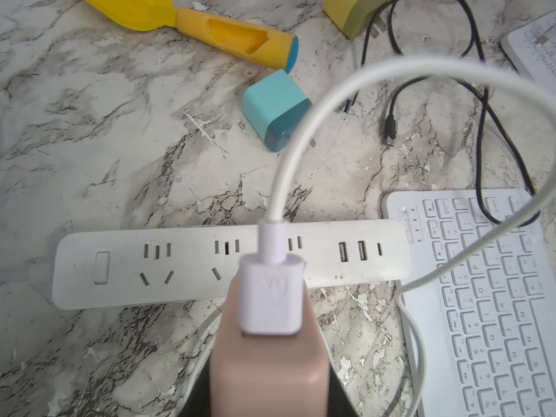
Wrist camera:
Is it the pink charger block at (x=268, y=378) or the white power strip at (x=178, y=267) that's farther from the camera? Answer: the white power strip
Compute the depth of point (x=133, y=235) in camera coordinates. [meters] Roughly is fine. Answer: around 0.13 m
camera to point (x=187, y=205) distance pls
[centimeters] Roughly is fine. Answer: around 17 cm
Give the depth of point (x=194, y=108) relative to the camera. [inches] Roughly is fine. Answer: around 7 in
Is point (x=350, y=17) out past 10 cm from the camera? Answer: yes
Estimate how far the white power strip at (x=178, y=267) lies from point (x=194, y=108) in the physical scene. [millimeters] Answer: around 122 mm
